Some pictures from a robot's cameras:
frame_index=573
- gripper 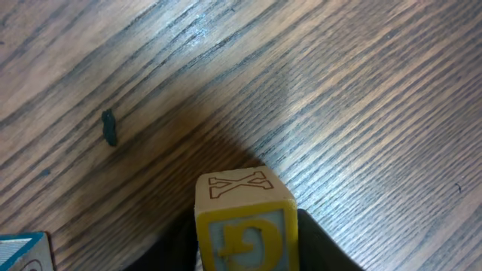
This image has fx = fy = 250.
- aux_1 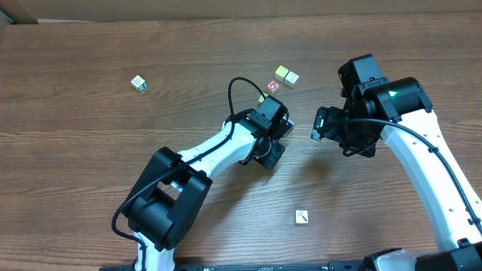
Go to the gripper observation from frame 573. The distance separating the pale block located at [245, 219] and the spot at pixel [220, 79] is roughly 0.050 m.
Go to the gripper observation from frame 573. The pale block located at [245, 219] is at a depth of 0.070 m.
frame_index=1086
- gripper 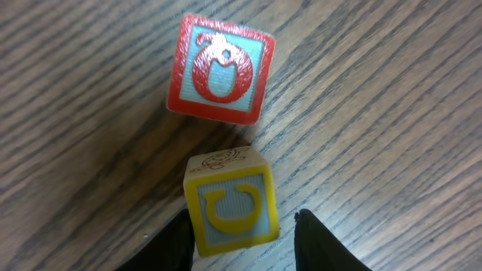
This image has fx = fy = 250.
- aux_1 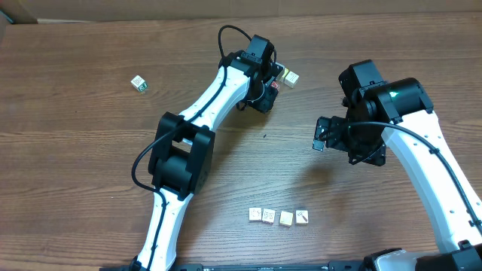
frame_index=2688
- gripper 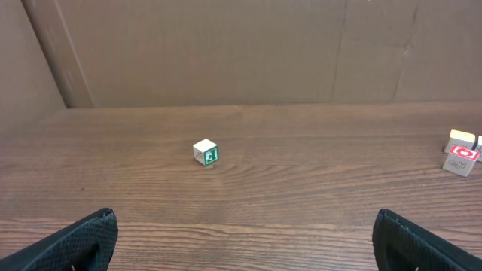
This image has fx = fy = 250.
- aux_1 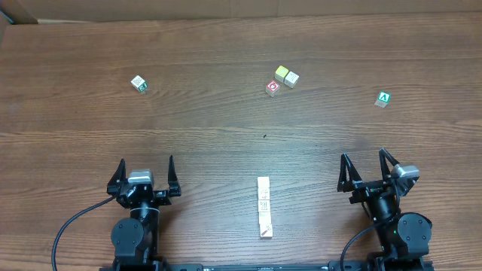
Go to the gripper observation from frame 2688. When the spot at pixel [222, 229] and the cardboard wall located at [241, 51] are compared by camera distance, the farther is the cardboard wall located at [241, 51].
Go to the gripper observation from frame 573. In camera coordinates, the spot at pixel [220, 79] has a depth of 0.090 m.
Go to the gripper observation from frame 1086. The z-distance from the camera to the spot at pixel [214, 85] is 0.076 m.
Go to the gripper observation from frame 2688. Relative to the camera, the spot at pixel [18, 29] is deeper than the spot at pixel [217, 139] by 0.103 m.
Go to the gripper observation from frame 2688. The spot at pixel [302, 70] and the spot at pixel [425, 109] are 0.287 m apart.
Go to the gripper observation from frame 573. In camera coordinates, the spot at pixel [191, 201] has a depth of 0.098 m.
